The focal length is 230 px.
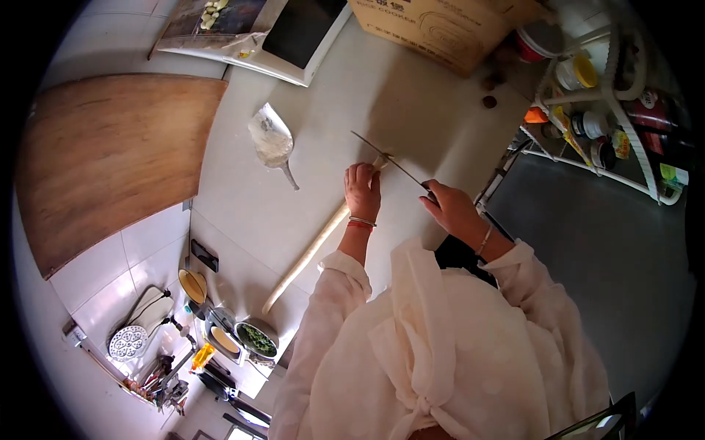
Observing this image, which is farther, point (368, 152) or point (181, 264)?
point (181, 264)

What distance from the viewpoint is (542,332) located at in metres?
0.158

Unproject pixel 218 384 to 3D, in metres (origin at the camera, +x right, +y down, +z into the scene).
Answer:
(-1.239, 1.445, 1.299)

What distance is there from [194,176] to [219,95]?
0.952ft

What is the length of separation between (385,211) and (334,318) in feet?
0.852

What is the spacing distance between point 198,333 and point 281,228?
133.6 centimetres

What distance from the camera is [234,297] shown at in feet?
2.741

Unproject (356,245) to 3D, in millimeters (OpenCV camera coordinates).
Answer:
(-7, 50, 459)

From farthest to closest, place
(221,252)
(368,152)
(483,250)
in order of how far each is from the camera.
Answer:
(221,252)
(368,152)
(483,250)

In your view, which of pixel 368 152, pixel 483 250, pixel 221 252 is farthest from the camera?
pixel 221 252

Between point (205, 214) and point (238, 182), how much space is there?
0.786 feet

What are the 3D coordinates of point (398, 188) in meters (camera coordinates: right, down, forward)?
(0.086, -0.072, 0.495)

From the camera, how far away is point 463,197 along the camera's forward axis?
1.214ft

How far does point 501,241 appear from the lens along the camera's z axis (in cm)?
33.2

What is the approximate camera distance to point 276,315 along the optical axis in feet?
2.603

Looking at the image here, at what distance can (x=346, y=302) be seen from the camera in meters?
0.381

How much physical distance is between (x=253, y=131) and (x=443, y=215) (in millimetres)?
509

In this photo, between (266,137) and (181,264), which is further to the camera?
(181,264)

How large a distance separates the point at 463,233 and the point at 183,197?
0.839 metres

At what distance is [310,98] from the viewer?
46.9cm

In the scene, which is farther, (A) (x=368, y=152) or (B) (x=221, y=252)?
(B) (x=221, y=252)

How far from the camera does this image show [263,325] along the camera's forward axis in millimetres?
856

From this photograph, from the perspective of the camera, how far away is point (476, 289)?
249 mm
